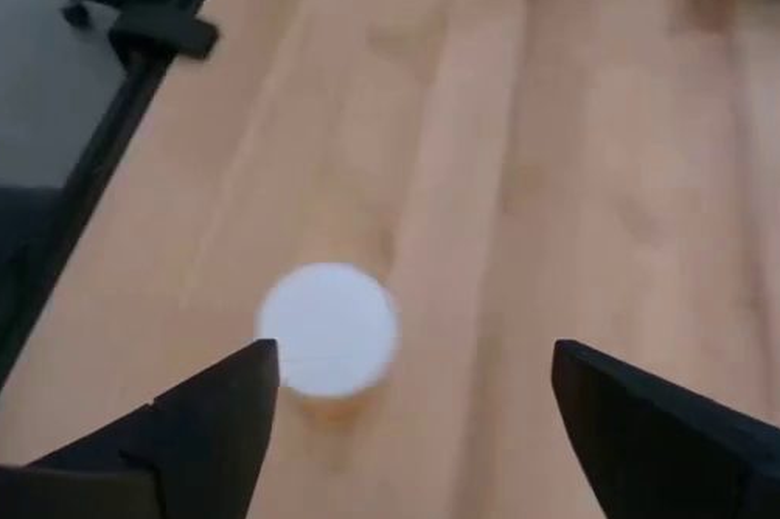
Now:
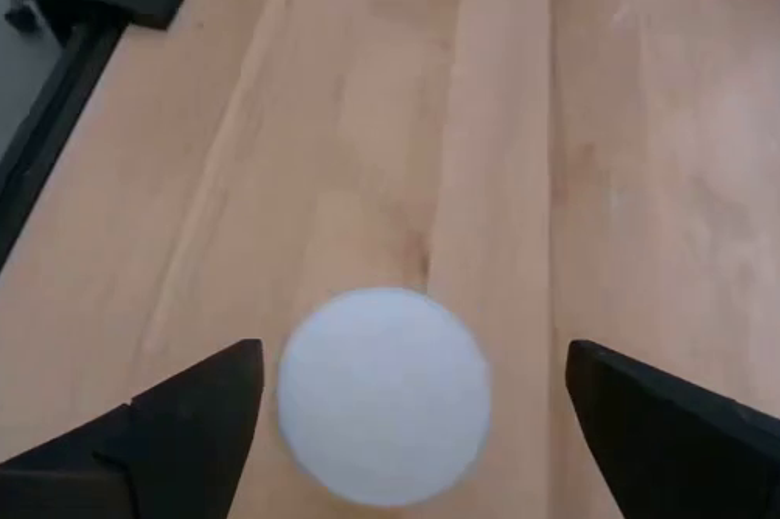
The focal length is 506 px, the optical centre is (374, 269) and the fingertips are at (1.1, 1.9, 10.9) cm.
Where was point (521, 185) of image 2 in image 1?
[475, 194]
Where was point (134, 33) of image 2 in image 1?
[180, 62]
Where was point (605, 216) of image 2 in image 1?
[541, 219]
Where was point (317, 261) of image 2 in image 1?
[308, 249]
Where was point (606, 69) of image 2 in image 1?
[560, 100]
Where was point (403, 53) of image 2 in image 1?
[391, 84]
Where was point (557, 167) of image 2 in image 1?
[506, 179]
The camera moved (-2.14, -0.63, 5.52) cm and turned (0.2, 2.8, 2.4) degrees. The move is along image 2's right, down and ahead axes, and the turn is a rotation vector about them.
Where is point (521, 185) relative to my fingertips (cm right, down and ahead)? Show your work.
Same point in image 1: (475, 194)
Lens distortion: small
Without the rotation = (475, 194) rotated by (-0.2, -2.8, -2.4) degrees = (446, 193)
Shift in x = 446 - 521 = -75 px
Pixels from centre = 446 - 374 = 72 px
Depth = (focal length × move right - pixels from centre × move ahead) / shift = (506 × (-2.14) - 72 × 5.52) / (-75) = (-1082.84 - 397.44) / (-75) = -1480.28 / (-75) = 19.7 cm
Right of the camera = (x - centre x) × depth / focal length = (521 - 374) × 19.7 / 506 = 5.7 cm
Down from the camera = (y - centre y) × depth / focal length = (185 - 269) × 19.7 / 506 = -3.3 cm
Offset = (right, down, depth) - fingertips = (5.7, -3.3, 19.7) - (1.1, 1.9, 10.9) = (4.6, -5.2, 8.8) cm
Would closing now pinch that exact spot? no
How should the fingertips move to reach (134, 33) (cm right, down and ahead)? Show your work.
Same point in image 1: (180, 62)
Lens distortion: small
Without the rotation = (180, 62) rotated by (-0.2, -2.8, -2.4) degrees = (143, 69)
Shift in y = 69 - 33 = 36 px
Pixels from centre = 69 - 269 = -200 px
Depth = (focal length × move down - pixels from centre × move ahead) / shift = (506 × (-0.63) - (-200) × 5.52) / 36 = (-318.78 - (-1104)) / 36 = 785.22 / 36 = 21.8 cm
Right of the camera = (x - centre x) × depth / focal length = (134 - 374) × 21.8 / 506 = -10.3 cm
Down from the camera = (y - centre y) × depth / focal length = (33 - 269) × 21.8 / 506 = -10.2 cm
Offset = (right, down, depth) - fingertips = (-10.3, -10.2, 21.8) - (1.1, 1.9, 10.9) = (-11.4, -12.1, 10.9) cm
Would closing now pinch that exact spot? no
